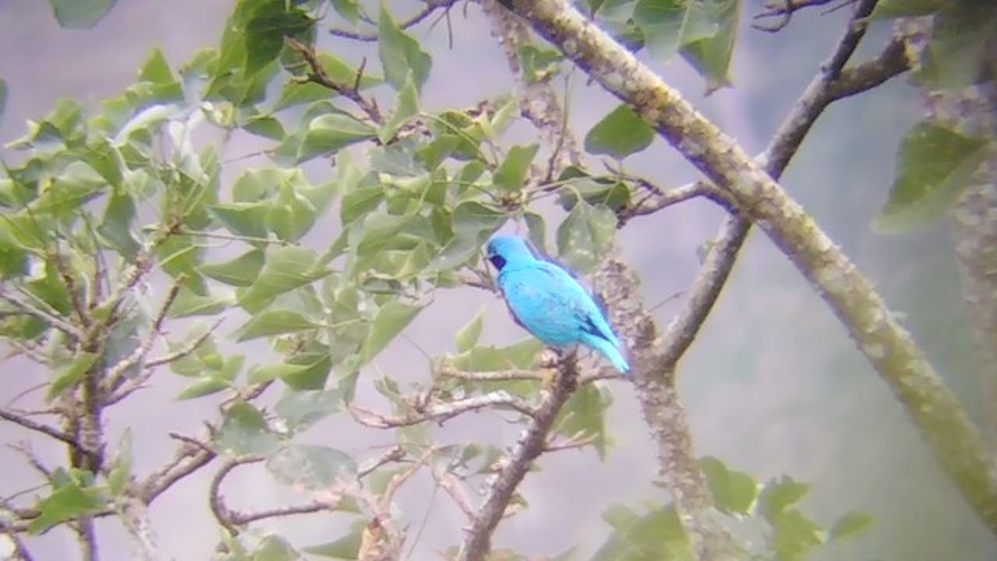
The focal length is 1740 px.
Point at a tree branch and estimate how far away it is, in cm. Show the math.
Pixel: (440, 410)
Opposite edges: (354, 418), (522, 401)
Size in pixels = sqrt((522 - 354)^2 + (418 - 401)^2) = 169 px
Actual size ≈ 18.2 cm
Distance = focal length * actual size / size in pixels = 1740 * 18.2 / 169 = 187.4 cm
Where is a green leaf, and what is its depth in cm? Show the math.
Pixel: (929, 176)
Opposite edges: (885, 232), (961, 134)
Size in pixels = sqrt((961 - 885)^2 + (232 - 134)^2) = 124 px
Actual size ≈ 10.7 cm
Distance = focal length * actual size / size in pixels = 1740 * 10.7 / 124 = 150.1 cm
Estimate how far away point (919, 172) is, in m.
1.51
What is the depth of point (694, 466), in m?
1.84
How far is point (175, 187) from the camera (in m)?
1.91
